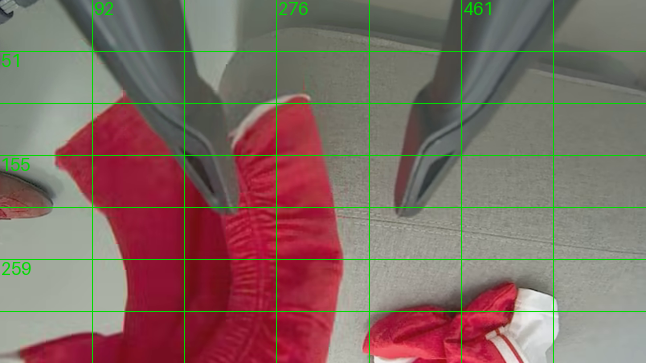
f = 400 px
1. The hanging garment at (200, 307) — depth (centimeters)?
Approximately 17.8 cm.
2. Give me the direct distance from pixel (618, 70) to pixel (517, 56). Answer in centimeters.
Approximately 64.3 cm.
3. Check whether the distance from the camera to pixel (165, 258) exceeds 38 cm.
No.
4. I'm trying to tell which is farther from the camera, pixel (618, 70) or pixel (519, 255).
Pixel (618, 70).
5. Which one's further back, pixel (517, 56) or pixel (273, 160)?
Pixel (273, 160).
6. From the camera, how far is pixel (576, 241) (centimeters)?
Approximately 33.0 cm.
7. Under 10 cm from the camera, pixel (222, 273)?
No.
